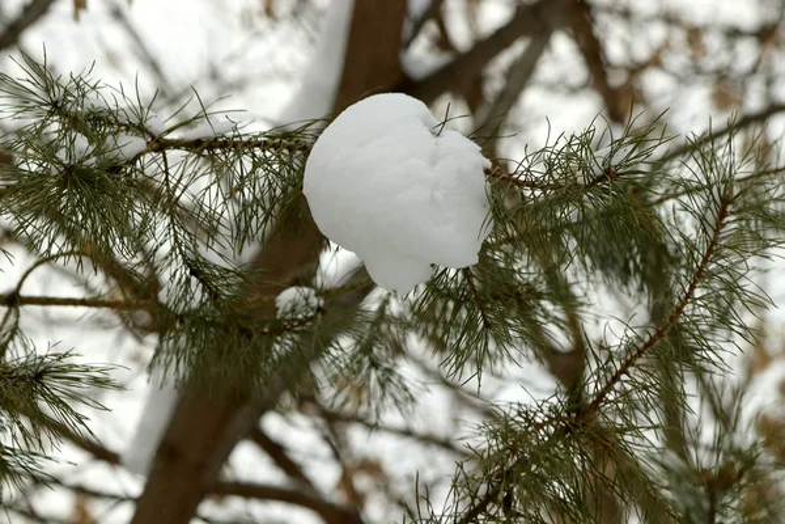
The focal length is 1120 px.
The pine branch located at (674,312) and the clump of snow located at (398,190) differ in depth, and the closer of them is the clump of snow.
Straight-line distance, the clump of snow located at (398,190) to the pine branch located at (674,312): 28.3 centimeters.
The width of the clump of snow located at (398,190) is 14.8 centimeters.
